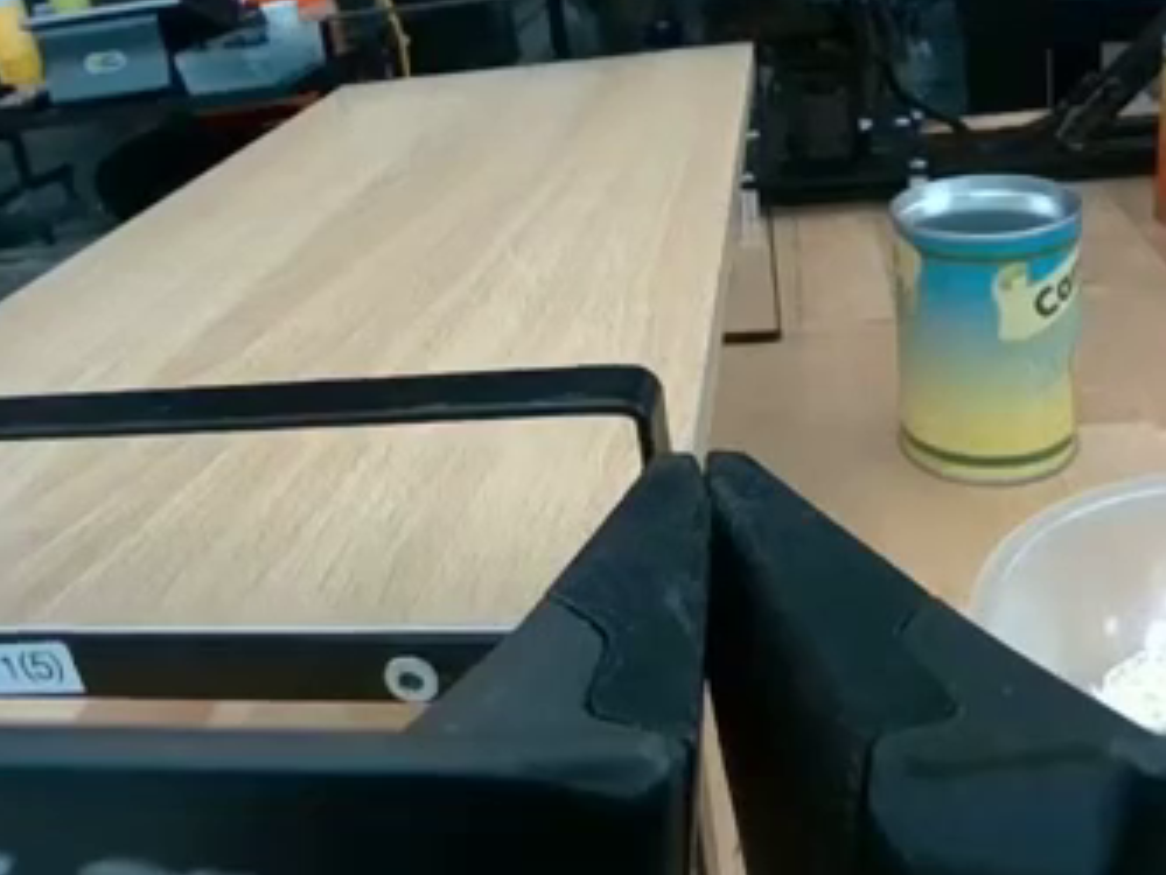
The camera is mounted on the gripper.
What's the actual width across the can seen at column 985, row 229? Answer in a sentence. I'd put it at 2.5 in.
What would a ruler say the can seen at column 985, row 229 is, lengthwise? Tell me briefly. Around 4.5 in long.
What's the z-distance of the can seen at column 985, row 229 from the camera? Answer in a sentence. I'd estimate 15.7 in.
